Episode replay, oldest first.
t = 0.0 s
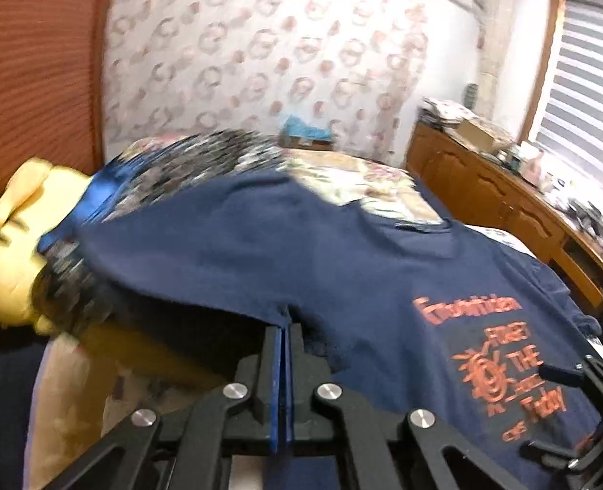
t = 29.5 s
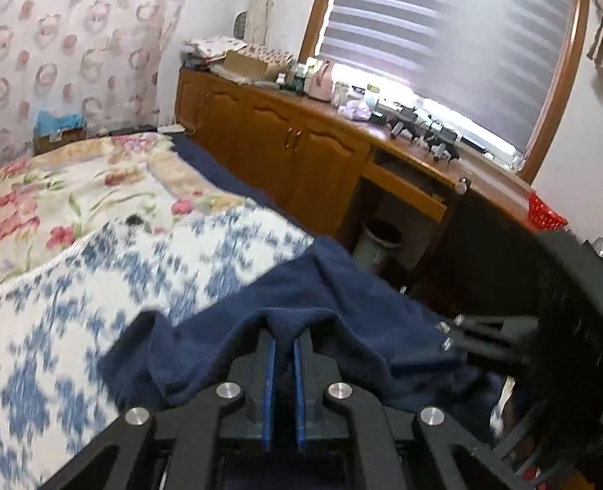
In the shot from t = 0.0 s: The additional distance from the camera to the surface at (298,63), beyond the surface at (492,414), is 1.57 metres.
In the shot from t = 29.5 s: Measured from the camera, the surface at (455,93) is 1.27 metres away.
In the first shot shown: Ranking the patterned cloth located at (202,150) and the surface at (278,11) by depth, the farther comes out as the surface at (278,11).
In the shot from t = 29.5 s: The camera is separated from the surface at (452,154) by 1.22 metres.
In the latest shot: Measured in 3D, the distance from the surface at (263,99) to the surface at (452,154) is 0.99 metres.
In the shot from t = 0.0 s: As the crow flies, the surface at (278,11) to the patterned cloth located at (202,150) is 1.86 metres.
